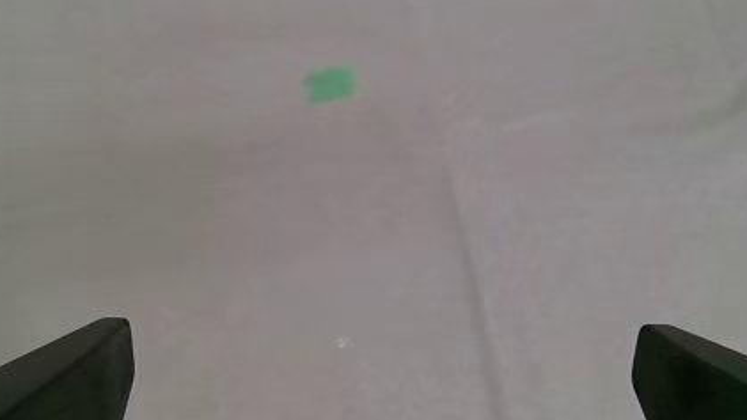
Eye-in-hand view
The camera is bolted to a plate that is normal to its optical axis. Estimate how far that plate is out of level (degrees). 21
